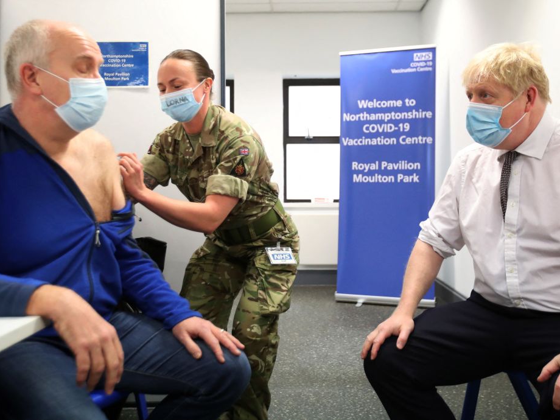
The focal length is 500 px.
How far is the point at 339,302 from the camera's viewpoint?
4.05m

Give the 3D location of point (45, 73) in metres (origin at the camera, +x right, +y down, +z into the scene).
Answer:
(-0.51, -0.30, 1.12)

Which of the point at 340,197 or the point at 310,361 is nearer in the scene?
the point at 310,361

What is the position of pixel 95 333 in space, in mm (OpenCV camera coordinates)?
(-315, 211, 871)

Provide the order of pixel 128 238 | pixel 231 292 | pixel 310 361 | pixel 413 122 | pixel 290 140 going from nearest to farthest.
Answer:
1. pixel 128 238
2. pixel 231 292
3. pixel 310 361
4. pixel 413 122
5. pixel 290 140

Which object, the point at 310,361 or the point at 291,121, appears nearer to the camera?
the point at 310,361

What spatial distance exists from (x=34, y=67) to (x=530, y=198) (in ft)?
4.04

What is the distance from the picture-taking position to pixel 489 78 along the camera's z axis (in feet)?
4.43

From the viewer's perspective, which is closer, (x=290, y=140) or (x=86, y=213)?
(x=86, y=213)

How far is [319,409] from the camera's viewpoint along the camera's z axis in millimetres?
2009

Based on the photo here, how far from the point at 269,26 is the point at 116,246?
4.06m

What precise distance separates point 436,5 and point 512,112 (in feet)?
10.6

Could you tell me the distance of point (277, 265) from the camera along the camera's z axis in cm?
176

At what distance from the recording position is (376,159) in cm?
392

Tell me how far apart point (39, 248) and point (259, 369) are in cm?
89

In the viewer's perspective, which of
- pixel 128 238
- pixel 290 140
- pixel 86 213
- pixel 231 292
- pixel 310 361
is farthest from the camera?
pixel 290 140

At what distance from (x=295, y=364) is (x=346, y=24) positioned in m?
3.43

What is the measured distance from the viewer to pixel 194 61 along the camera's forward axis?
176cm

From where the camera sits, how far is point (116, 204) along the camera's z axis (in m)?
1.26

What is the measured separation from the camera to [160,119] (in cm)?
206

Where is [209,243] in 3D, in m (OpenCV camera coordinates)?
(-0.26, 0.12, 1.87)

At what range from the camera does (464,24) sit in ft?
11.3

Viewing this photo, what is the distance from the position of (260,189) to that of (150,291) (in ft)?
2.09
